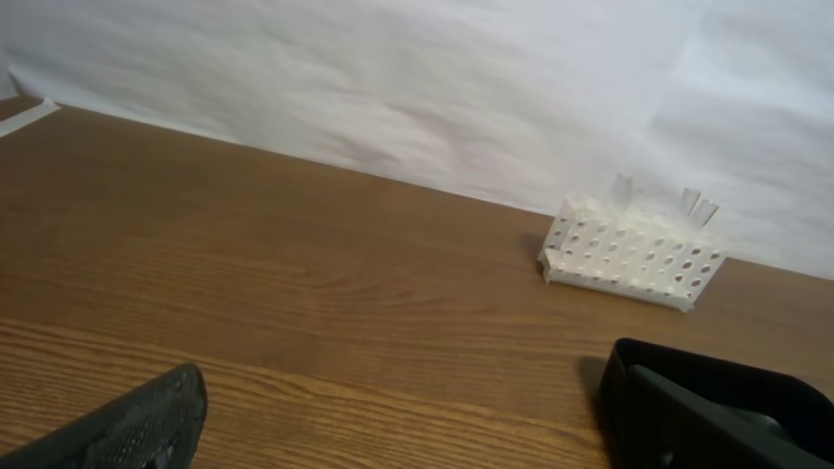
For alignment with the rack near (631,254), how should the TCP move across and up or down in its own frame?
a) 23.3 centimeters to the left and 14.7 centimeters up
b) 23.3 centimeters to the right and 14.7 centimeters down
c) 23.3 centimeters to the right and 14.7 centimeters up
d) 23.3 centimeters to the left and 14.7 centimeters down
b
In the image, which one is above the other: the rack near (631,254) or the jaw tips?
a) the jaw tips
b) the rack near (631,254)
b
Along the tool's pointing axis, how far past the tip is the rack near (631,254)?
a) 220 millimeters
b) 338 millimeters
b
